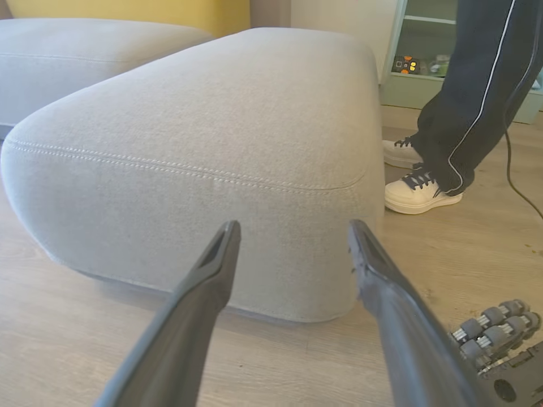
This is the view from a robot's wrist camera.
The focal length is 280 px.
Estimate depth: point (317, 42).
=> 81.4 centimetres.
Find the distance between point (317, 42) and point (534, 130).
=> 127.3 centimetres.
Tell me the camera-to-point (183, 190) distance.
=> 33.7 centimetres.
